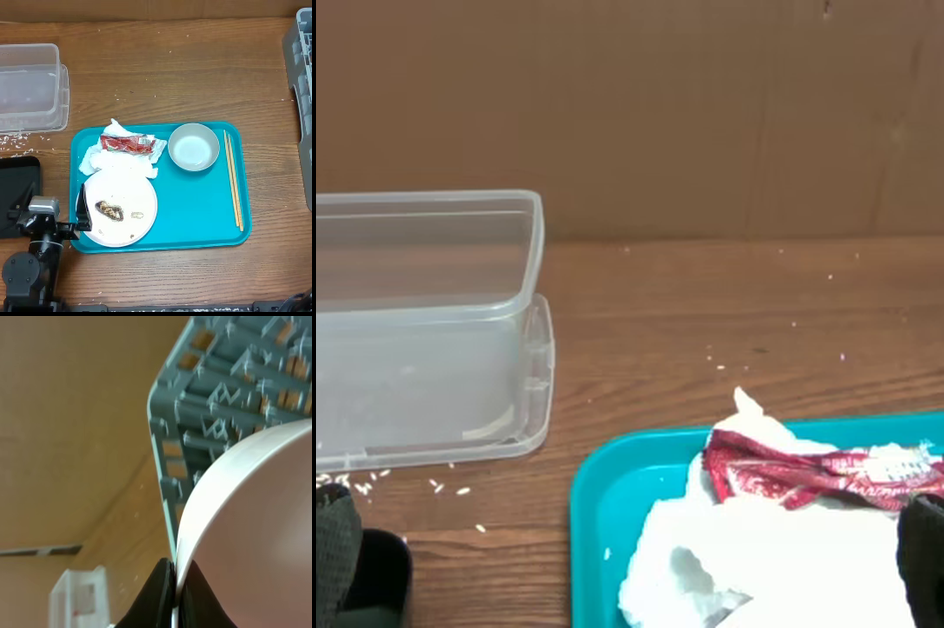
> In this picture, how far from the camera is the surface at (x=90, y=406)?
1. 0.289 m 2. 0.482 m 3. 0.173 m
2
> Compute the depth of the surface at (x=3, y=532) in camera coordinates.
1. 0.880 m 2. 1.846 m 3. 0.419 m 4. 3.873 m
1
> What's the camera's distance to the surface at (x=125, y=507)?
1. 0.418 m 2. 0.245 m 3. 0.716 m 4. 0.143 m
3
> Which one's further back, the surface at (x=8, y=520) or the surface at (x=283, y=478)?
1. the surface at (x=283, y=478) 2. the surface at (x=8, y=520)
2
> camera distance: the surface at (x=123, y=580) less than the surface at (x=10, y=513)?
1. No 2. Yes
2
> The surface at (x=90, y=406) is how far from the surface at (x=283, y=478)?
1. 2.338 m 2. 1.321 m 3. 0.421 m 4. 0.746 m
3
